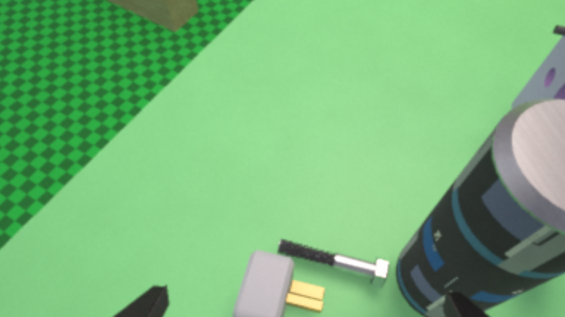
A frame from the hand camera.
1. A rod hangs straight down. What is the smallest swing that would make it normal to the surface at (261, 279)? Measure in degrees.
0 degrees
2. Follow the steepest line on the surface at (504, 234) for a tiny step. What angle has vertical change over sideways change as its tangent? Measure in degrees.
90 degrees
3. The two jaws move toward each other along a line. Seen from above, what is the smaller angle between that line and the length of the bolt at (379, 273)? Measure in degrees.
14 degrees
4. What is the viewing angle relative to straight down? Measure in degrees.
33 degrees
